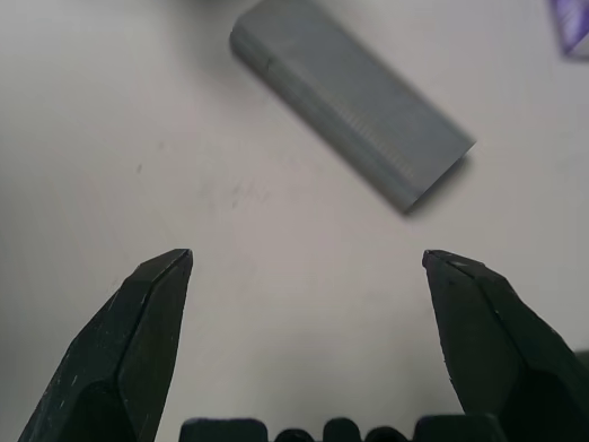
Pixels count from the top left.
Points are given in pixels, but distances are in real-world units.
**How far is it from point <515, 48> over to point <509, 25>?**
2 cm

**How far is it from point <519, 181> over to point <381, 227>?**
9 cm

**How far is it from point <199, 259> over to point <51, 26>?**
19 cm

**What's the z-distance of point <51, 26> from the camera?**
29 cm

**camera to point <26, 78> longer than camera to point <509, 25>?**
No

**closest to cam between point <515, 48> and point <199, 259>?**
Point <199, 259>

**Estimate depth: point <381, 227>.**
27 cm

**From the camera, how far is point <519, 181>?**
28 cm

